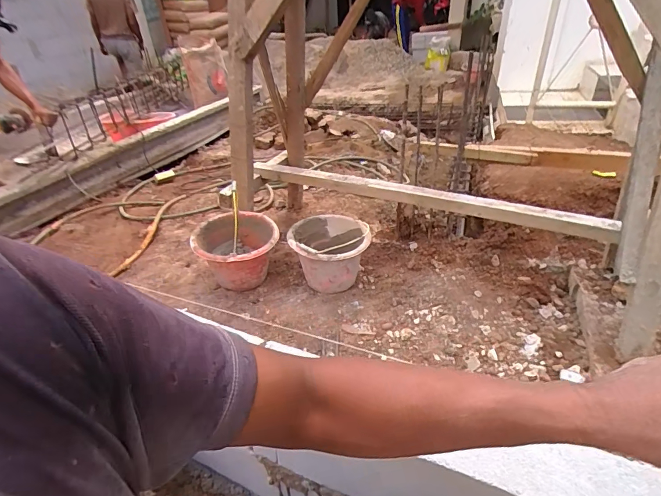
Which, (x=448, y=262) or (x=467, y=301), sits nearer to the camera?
(x=467, y=301)

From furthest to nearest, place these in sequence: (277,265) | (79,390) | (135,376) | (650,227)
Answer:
(277,265) > (650,227) > (135,376) > (79,390)

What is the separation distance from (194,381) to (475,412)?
0.205 metres

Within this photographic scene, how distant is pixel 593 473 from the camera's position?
49.3 cm

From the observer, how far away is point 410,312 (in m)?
1.358

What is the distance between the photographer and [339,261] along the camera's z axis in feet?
4.510

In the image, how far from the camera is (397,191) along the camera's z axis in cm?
149.9

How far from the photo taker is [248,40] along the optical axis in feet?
4.311

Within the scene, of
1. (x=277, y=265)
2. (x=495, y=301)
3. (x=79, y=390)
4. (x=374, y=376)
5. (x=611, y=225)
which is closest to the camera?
(x=79, y=390)

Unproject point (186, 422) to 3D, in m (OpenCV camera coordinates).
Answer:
(-0.091, 0.110, 0.249)

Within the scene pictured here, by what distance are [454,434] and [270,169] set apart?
5.292ft

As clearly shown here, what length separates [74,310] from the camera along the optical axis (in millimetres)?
200

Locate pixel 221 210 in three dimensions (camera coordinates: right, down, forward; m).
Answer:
(-0.592, -0.204, 2.153)

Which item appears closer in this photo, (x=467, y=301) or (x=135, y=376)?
(x=135, y=376)

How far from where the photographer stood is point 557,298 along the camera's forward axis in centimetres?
144.3

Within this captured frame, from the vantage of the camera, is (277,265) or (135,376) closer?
(135,376)

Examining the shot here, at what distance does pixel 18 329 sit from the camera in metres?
0.177

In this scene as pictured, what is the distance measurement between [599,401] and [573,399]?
16mm

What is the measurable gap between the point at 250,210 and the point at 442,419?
4.675ft

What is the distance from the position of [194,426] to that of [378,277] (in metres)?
1.331

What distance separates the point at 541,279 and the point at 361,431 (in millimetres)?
1463

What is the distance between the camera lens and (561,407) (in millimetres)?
284

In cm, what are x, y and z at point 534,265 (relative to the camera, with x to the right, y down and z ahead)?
(81.5, 6.8, 157.9)
